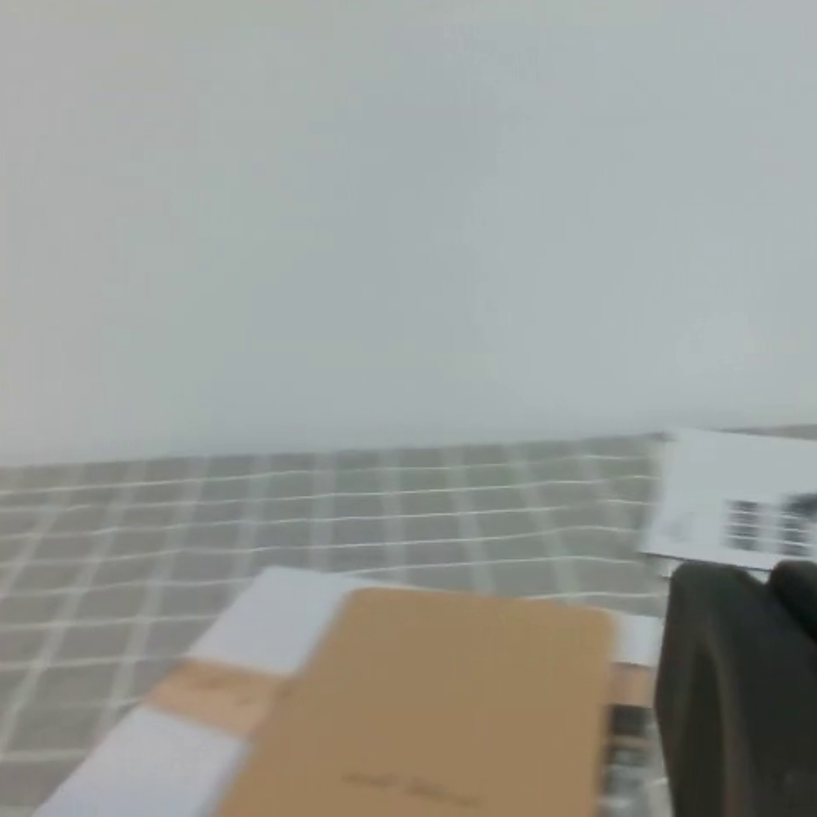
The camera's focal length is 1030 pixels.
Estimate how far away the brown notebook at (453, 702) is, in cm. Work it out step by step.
Actual size ≈ 14.7 cm
Opposite edges: (280, 702), (606, 702)
Size in the image = 606 - 280 = 326 px
Depth = focal length · actual size / size in the image = 1030 · 14.7 / 326 = 46.4 cm
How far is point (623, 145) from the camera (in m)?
0.708
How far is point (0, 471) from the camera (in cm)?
80.5
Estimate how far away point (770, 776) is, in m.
0.072
